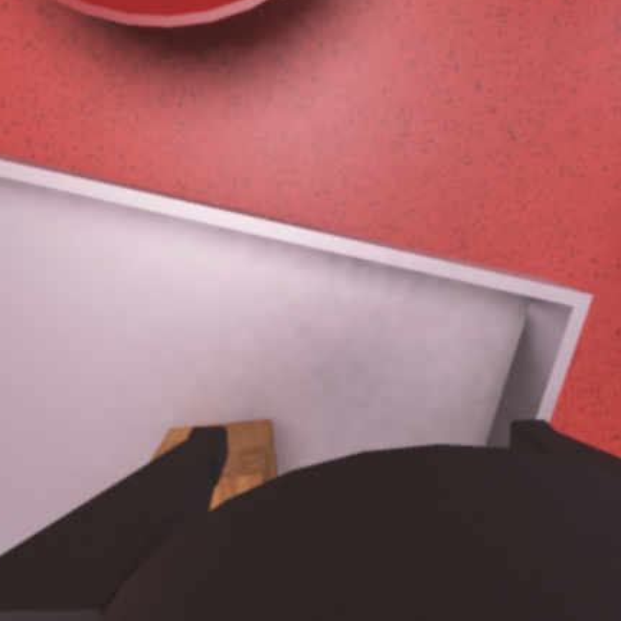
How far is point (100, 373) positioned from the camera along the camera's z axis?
0.240 metres

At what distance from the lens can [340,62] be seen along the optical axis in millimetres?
211

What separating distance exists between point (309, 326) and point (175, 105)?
115 millimetres

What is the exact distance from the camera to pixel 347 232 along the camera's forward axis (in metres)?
0.228

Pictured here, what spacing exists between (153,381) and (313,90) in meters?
0.153

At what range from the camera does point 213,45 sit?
0.209 meters

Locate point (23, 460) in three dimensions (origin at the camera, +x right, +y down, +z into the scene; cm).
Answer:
(-14.2, 7.4, 25.0)

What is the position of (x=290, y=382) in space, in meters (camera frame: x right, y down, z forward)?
(-0.010, 0.034, 0.241)

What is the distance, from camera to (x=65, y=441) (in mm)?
248

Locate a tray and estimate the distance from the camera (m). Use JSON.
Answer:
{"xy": [175, 339], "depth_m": 0.236}

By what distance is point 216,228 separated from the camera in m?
0.224

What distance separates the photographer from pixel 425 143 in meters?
0.219

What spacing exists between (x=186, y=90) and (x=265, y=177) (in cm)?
5.0

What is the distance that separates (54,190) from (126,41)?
0.072m

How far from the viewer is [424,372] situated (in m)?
0.240
